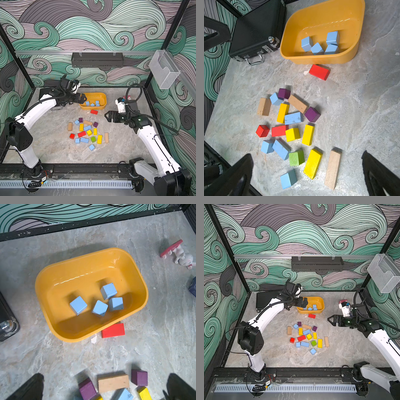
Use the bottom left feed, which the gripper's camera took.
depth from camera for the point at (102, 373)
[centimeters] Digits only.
29.8
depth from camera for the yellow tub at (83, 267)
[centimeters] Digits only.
33.1
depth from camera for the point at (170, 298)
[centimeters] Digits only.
39.9
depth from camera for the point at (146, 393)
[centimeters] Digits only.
29.3
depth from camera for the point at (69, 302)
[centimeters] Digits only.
32.7
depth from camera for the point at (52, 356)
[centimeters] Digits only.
28.8
